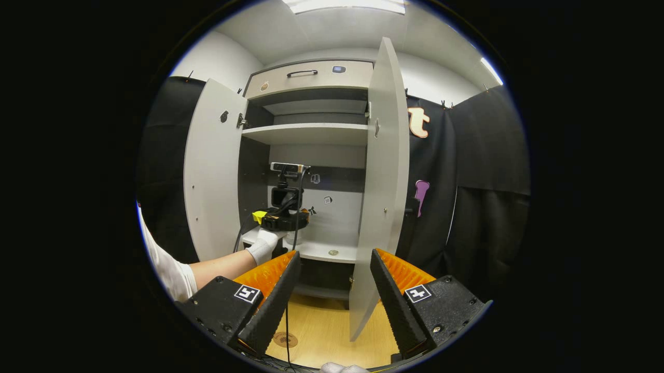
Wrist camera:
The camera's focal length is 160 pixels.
Relative to the camera, the point at [412, 180] sits at a depth of 35.7 inches.
Given the point at [235, 202] and the point at [406, 292], the farther one from the lens is the point at [235, 202].
The point at [247, 188] and the point at [284, 132] differ in depth, and the closer of them is the point at [284, 132].
Seen from the camera, the point at [261, 287] lies at a depth of 3.2 inches.
From the look of it, the point at [263, 289] is 3.1 inches from the camera.
